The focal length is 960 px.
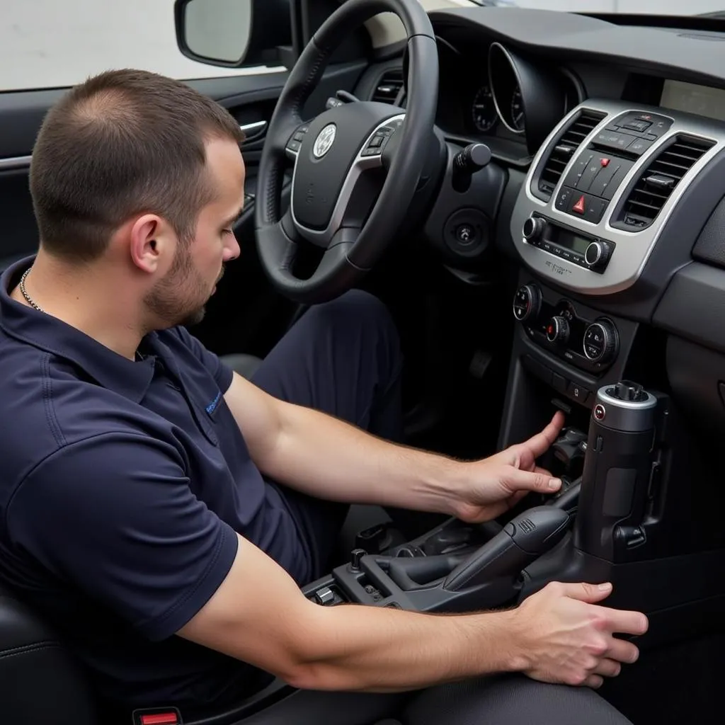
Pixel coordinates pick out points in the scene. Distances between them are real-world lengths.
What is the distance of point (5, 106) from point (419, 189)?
1082 millimetres

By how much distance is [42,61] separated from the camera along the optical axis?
3480mm

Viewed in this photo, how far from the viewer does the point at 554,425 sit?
1.54 m

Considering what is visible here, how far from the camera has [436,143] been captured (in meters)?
1.64

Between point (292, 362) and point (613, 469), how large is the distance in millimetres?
644

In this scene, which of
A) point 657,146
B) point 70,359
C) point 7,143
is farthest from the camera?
point 7,143

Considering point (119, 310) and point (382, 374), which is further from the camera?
point (382, 374)

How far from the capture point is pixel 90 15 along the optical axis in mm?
3982

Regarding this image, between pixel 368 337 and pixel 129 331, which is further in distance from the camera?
pixel 368 337

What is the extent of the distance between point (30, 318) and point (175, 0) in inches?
65.0

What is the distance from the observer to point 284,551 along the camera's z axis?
4.59ft

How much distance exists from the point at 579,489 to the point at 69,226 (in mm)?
791

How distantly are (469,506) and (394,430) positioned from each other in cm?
30

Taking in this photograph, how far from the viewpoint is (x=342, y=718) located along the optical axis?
118cm

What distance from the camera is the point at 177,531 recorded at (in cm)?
100

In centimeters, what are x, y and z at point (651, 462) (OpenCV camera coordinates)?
(40, 14, 132)

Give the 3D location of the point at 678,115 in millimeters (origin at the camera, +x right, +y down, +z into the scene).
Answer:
(444, -346, 1345)

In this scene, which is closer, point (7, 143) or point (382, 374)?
point (382, 374)

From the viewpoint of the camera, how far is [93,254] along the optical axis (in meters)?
1.06

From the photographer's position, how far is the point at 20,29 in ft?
12.2

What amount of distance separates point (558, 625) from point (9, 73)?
2666 millimetres

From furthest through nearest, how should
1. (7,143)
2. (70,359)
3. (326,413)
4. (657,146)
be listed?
(7,143) → (326,413) → (657,146) → (70,359)

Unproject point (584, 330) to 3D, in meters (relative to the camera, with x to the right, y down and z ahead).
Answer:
(0.33, -0.05, 1.42)
